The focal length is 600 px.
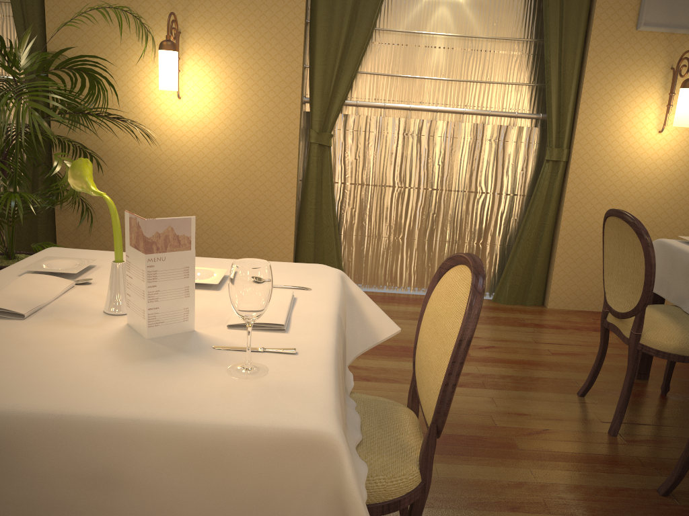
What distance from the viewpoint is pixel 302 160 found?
165 inches

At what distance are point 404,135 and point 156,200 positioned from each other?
177cm

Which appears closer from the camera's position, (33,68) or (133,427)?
(133,427)

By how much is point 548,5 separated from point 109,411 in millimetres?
3758

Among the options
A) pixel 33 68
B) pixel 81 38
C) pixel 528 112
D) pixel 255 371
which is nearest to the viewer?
pixel 255 371

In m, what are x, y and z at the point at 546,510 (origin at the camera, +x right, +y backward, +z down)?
(0.69, -2.05, 0.87)

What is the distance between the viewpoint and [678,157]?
4026mm

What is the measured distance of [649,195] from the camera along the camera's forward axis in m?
4.09

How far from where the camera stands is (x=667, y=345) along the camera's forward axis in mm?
2453

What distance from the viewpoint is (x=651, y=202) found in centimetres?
410

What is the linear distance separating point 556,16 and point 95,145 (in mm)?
3138

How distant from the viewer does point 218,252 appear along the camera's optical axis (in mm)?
4180

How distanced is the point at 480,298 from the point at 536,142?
10.4ft

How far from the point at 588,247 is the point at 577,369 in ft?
4.03

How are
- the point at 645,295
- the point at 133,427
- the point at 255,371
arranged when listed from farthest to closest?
1. the point at 645,295
2. the point at 255,371
3. the point at 133,427

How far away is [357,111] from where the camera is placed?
413 cm

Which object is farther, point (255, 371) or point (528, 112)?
point (528, 112)

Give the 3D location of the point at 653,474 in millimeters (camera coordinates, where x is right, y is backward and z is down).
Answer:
(1196, -2307, 836)

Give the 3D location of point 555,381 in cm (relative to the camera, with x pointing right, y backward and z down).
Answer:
(109, -308, 64)

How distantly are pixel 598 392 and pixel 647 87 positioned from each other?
215 centimetres

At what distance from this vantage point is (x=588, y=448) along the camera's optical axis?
96.8 inches

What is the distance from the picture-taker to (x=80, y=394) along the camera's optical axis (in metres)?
1.07

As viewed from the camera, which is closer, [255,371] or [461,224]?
[255,371]
